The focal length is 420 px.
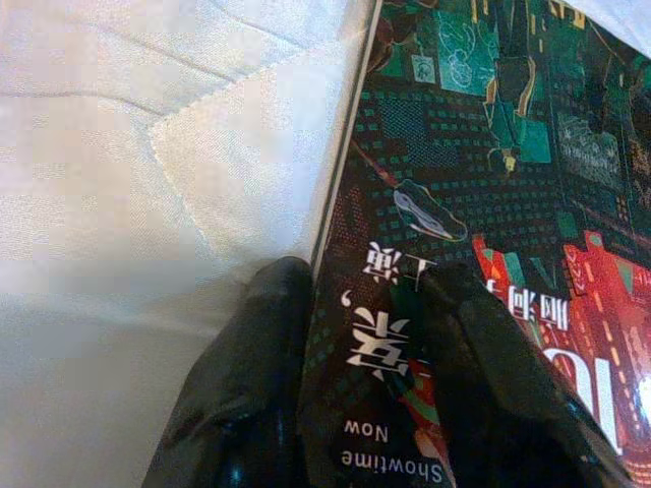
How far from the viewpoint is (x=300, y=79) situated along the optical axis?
0.11m

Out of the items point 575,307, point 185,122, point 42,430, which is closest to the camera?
point 42,430

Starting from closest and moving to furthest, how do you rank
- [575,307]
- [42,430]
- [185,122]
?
[42,430]
[185,122]
[575,307]

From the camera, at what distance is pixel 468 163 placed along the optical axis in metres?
0.12

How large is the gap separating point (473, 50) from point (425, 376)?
0.322 feet

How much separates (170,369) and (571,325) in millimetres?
110

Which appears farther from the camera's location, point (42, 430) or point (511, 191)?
point (511, 191)

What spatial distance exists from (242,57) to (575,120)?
0.374 feet

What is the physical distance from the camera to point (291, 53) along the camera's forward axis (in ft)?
0.35

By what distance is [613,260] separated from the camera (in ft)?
0.44

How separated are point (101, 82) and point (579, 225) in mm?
139

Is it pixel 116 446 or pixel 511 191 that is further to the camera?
pixel 511 191

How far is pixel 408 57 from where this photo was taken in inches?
4.66

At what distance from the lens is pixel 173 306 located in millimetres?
89

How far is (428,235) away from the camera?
110mm

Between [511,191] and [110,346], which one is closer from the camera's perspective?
[110,346]

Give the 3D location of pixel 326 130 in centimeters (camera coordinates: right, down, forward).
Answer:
(0.0, -3.0, 10.8)

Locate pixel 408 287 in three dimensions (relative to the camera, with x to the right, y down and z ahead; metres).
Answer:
(0.020, 0.010, 0.104)

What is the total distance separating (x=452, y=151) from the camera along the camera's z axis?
0.391 feet

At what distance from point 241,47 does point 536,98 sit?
97 millimetres

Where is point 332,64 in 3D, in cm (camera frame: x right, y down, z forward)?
(0.1, -4.9, 11.1)

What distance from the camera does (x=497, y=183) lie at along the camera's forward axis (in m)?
0.12

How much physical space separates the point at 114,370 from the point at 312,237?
0.05 meters
